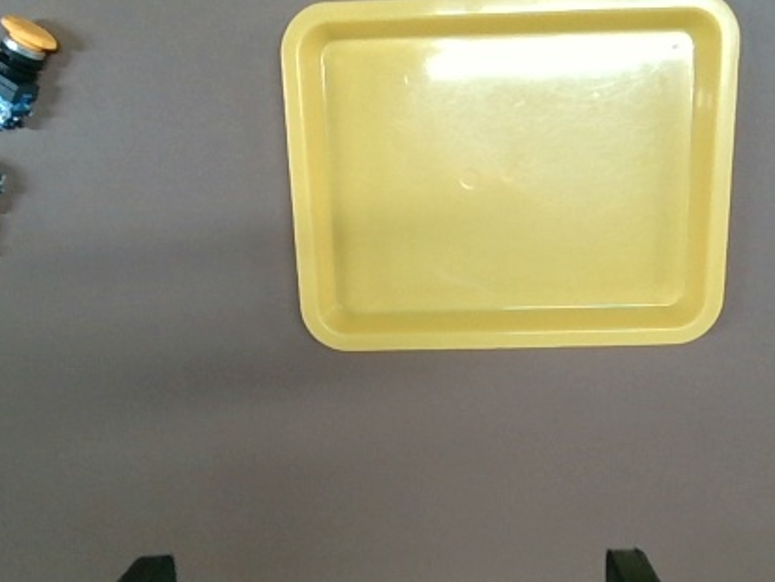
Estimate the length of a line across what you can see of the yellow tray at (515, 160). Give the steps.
True size ≈ 33.1 cm
Edge pixels: (291, 178), (730, 165)
Apparent size = √((730 − 291)² + (178 − 165)²) = 439 px
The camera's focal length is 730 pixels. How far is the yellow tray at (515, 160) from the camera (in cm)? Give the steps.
Depth = focal length × true size ÷ apparent size = 730 × 33.1 ÷ 439 = 55.0 cm
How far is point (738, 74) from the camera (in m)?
0.525
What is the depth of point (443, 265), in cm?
59.3
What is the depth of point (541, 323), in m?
0.586
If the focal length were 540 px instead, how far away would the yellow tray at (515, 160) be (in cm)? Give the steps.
Depth = focal length × true size ÷ apparent size = 540 × 33.1 ÷ 439 = 40.7 cm
